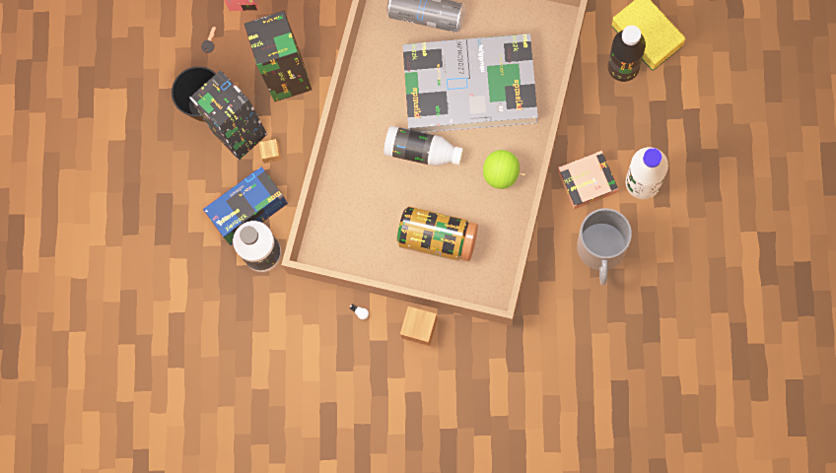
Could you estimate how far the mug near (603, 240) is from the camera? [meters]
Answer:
About 2.60 metres
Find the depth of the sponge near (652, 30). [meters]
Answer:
About 2.64 metres
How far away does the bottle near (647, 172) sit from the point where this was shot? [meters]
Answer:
About 2.49 metres
